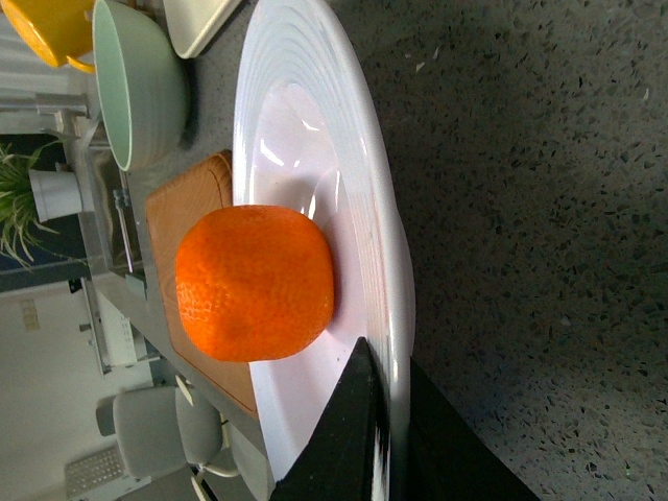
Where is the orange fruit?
The orange fruit is in the white dish.
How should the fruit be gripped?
Gently, without squeezing hard.
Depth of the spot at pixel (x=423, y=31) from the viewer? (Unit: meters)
0.15 metres.
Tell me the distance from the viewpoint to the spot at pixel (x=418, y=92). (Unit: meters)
0.15 metres.
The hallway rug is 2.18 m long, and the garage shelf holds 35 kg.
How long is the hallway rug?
2.18 m
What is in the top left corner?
It is a yellow mug.
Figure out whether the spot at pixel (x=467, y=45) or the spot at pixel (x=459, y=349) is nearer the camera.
The spot at pixel (x=467, y=45).
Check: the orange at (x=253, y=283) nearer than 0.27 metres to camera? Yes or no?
Yes.
